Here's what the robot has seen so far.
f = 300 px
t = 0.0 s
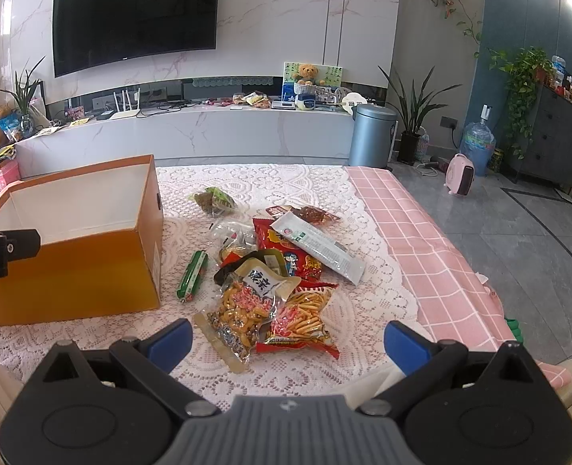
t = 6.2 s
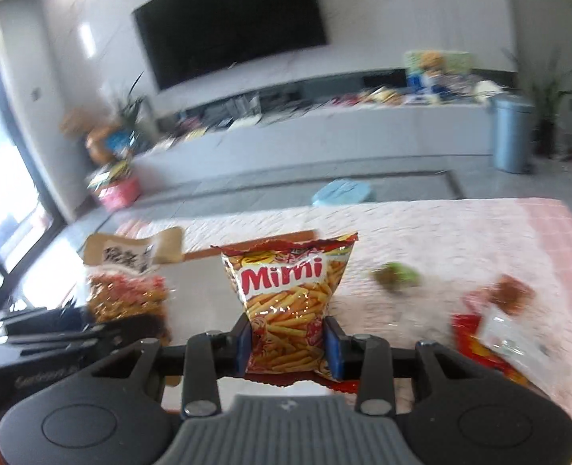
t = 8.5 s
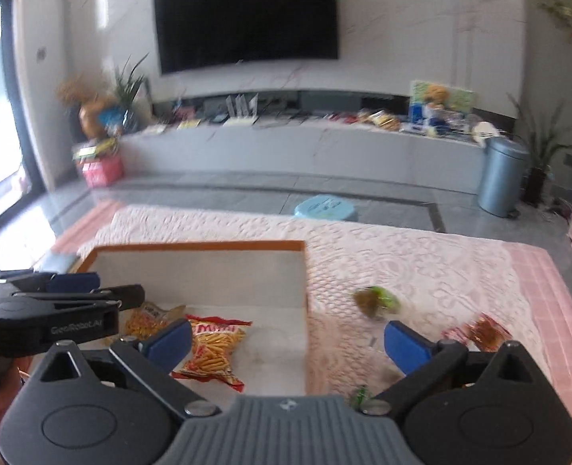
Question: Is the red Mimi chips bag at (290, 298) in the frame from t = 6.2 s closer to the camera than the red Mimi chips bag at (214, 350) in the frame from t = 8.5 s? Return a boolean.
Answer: True

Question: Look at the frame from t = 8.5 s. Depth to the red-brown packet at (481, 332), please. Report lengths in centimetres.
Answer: 31.9 cm.

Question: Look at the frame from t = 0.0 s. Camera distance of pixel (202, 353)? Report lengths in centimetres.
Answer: 29.3 cm.

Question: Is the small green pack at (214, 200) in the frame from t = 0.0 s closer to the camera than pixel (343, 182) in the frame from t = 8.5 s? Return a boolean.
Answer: True

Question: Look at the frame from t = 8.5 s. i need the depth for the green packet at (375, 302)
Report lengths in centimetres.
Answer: 35.6 cm.

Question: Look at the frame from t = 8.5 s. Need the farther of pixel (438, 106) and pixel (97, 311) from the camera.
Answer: Pixel (438, 106).

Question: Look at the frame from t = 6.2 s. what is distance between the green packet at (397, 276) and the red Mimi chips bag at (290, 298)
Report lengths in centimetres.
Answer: 28.7 cm.

